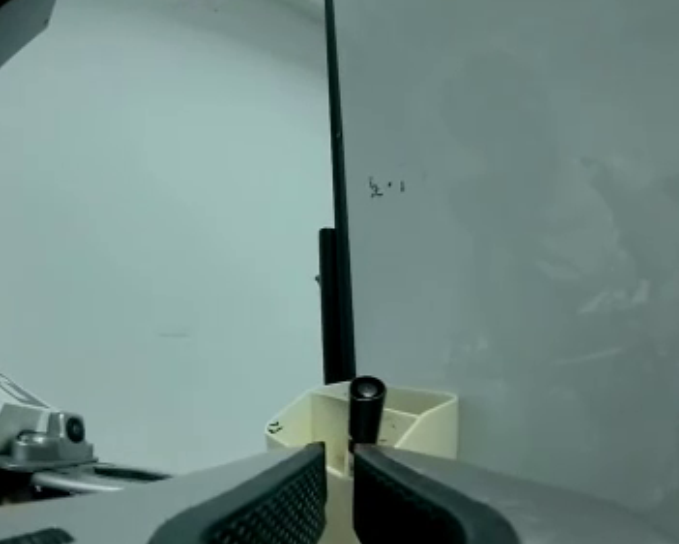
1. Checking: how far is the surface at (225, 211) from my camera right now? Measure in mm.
~1386 mm.
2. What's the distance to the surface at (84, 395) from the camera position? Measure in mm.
~880 mm.
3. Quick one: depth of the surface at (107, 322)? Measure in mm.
~995 mm.
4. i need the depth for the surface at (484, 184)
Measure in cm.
~20.6 cm.
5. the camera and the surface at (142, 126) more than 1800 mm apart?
Nope.
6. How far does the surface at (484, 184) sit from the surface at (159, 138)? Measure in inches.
~61.5 in.
